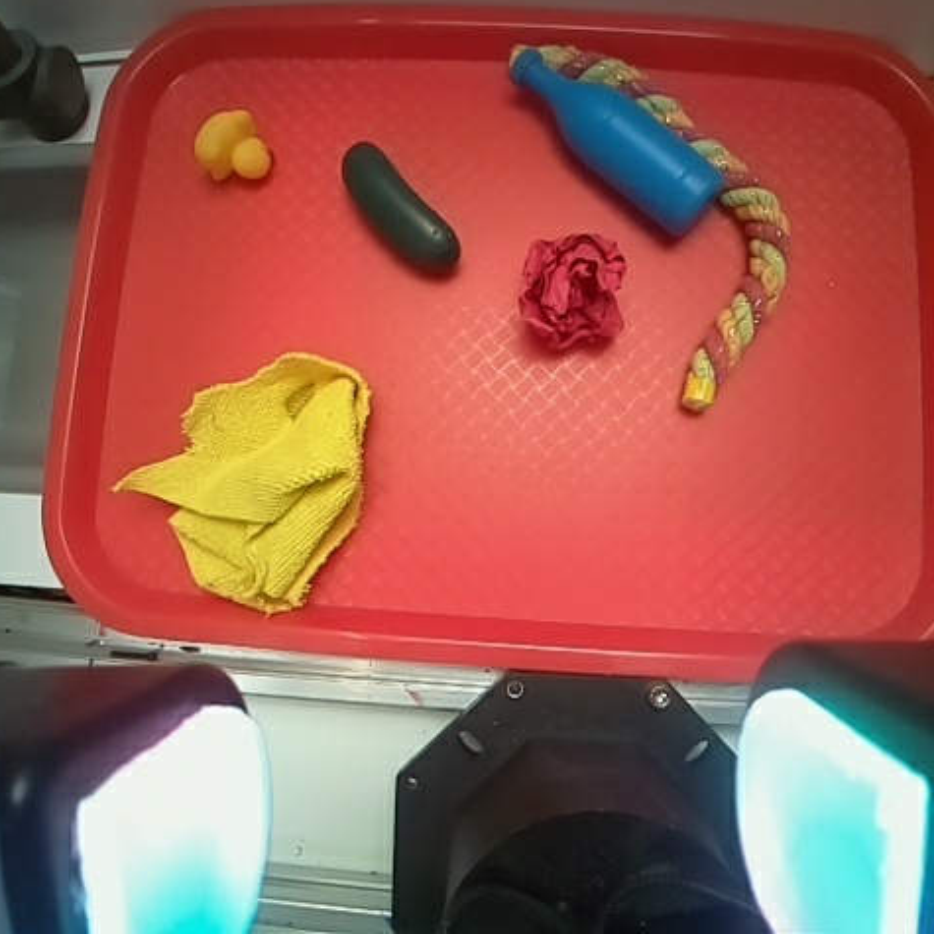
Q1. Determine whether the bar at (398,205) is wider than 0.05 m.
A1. Nope

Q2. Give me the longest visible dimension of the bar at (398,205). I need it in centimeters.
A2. 7.3 cm

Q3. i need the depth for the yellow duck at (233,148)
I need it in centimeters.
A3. 29.6 cm

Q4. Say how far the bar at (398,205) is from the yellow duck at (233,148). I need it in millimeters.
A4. 86 mm

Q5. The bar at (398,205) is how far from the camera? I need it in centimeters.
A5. 28.7 cm

